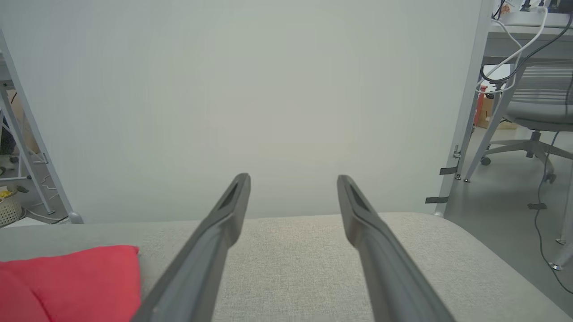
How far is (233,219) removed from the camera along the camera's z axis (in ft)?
0.279

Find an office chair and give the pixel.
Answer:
[537, 116]

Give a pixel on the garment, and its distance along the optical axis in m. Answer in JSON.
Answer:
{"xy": [72, 277], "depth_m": 0.278}

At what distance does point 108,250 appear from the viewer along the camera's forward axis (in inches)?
12.58

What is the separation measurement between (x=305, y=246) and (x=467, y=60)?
0.536 meters

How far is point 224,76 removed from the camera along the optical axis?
0.511m

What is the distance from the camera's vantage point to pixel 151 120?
0.557m

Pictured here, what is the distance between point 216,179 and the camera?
60.5 cm

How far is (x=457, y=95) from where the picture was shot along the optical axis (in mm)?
505

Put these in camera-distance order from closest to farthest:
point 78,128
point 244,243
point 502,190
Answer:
1. point 244,243
2. point 78,128
3. point 502,190

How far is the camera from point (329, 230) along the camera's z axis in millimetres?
383

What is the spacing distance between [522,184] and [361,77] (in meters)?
1.771

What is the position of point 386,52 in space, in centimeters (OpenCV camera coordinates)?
(22.4, -23.8, 48.1)

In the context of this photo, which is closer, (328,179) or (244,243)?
(244,243)

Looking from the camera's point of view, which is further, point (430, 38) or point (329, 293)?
point (430, 38)

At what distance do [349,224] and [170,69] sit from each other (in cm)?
56.9

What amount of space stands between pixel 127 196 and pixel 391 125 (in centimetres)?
76.0

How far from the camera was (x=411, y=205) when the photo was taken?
0.615 m

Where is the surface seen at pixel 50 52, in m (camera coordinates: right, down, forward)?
(-0.575, -0.264, 0.508)
